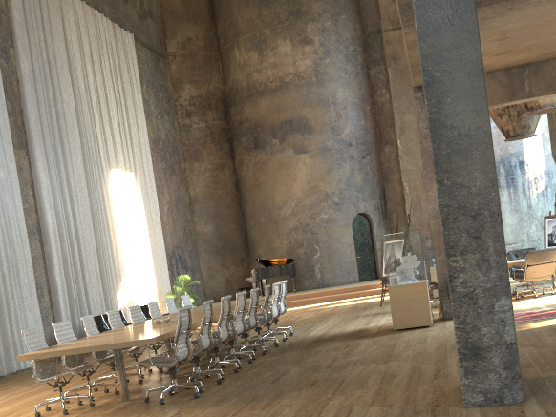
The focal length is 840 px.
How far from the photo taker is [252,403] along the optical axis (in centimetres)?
820

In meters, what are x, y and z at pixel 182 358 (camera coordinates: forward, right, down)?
(9.29, -1.06, 1.68)

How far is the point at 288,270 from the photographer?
88.3ft

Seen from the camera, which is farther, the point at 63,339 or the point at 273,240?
the point at 273,240

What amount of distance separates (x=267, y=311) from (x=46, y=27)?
948 cm

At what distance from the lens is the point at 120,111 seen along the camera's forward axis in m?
23.4

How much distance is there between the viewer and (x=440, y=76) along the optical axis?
22.1 feet

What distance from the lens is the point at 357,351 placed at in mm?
11387

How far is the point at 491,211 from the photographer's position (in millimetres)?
6612

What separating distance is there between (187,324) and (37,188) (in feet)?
31.1

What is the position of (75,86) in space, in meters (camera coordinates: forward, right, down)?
(20.50, -4.86, -2.92)

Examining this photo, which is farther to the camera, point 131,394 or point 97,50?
point 97,50

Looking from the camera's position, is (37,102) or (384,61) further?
(384,61)

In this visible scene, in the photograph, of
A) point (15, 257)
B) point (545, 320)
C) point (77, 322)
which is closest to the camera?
point (545, 320)

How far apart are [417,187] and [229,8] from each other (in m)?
11.6

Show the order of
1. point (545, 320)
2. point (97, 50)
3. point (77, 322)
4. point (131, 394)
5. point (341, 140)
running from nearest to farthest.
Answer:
1. point (131, 394)
2. point (545, 320)
3. point (77, 322)
4. point (97, 50)
5. point (341, 140)

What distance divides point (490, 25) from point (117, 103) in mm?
13965

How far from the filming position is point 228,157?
99.6 feet

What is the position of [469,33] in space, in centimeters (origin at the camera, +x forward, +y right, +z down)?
(670, 141, -127)

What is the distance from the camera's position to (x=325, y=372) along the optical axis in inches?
383

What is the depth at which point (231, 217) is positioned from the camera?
29984 mm

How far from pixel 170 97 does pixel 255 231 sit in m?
5.34

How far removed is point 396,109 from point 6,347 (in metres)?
11.2
